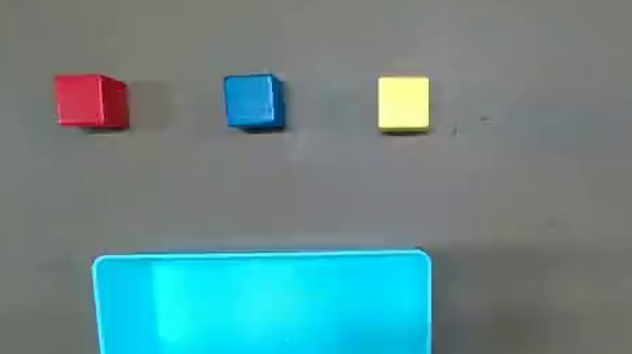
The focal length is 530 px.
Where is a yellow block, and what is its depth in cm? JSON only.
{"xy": [404, 104], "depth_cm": 52.1}
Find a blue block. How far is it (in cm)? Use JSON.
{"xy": [254, 99], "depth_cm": 52.3}
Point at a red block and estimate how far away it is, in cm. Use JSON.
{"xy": [89, 99], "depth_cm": 52.8}
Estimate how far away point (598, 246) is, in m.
0.58
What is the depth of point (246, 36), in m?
0.56
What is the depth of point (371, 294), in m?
0.60
